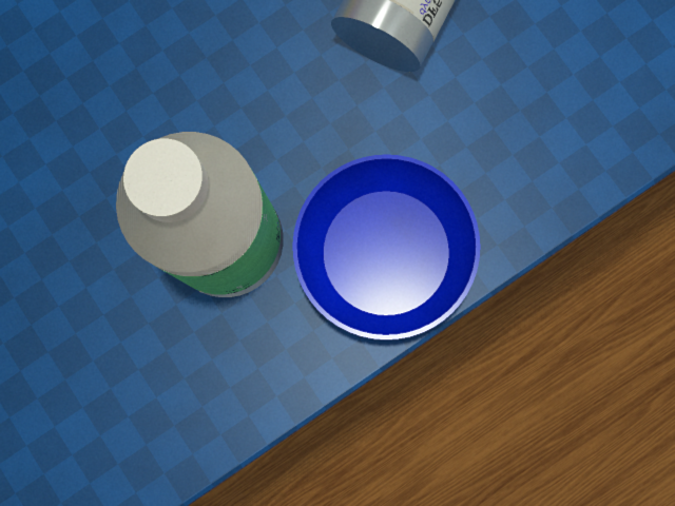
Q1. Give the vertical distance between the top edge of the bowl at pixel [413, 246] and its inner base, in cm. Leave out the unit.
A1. 2.3

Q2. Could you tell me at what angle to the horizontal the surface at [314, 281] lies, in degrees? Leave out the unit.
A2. 61

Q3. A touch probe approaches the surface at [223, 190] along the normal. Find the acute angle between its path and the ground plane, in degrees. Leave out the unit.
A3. 30

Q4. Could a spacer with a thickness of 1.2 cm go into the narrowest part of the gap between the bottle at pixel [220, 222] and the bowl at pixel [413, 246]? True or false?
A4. False

